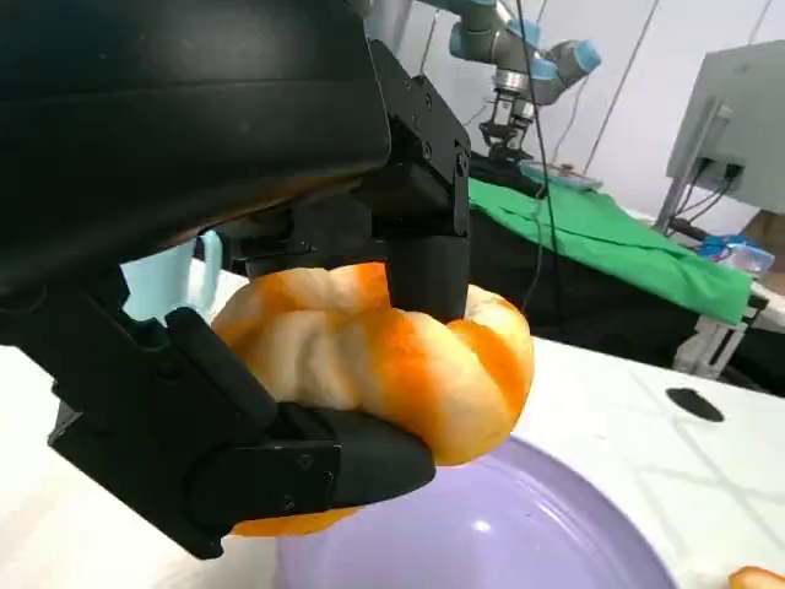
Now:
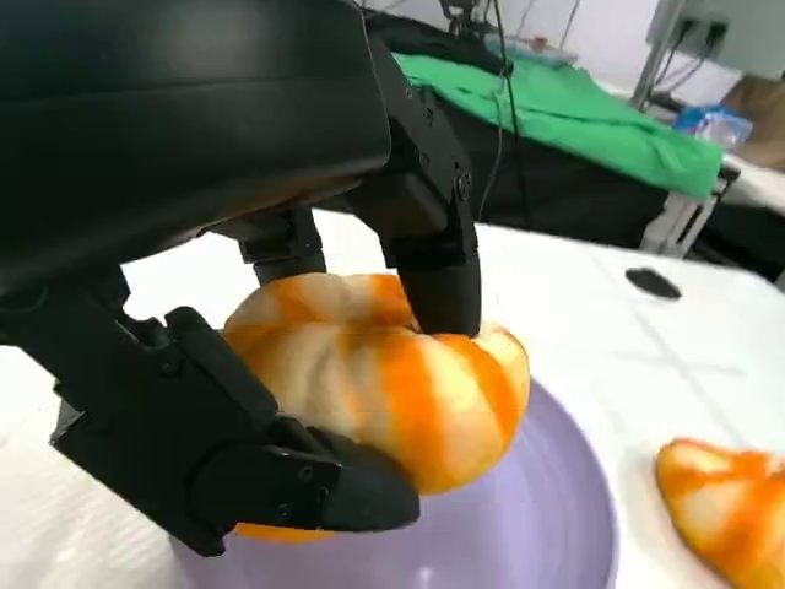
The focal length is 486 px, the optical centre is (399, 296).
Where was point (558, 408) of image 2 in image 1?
[626, 522]
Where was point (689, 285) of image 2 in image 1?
[731, 408]
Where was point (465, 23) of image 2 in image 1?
[500, 149]
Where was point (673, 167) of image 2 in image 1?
[704, 292]
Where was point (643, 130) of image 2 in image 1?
[672, 256]
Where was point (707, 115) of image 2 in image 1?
[729, 245]
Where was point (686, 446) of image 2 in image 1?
[756, 573]
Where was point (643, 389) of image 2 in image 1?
[700, 512]
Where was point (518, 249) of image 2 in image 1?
[562, 362]
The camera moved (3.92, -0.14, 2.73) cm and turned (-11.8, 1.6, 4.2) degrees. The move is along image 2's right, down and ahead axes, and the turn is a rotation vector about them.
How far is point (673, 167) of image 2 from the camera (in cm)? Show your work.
In image 1: (704, 292)
Lens distortion: small
Corrected for the turn = (704, 292) rotated by (11.8, -1.6, -4.2) degrees = (689, 169)
Disparity in x = 689 - 673 = 16 px
Pixels from centre = 689 - 399 = 290 px
Depth = (focal length × move right - pixels from centre × move ahead) / disparity = (486 × 3.92 - 290 × 2.73) / 16 = (1905.12 - 791.7) / 16 = 1113.42 / 16 = 69.6 cm
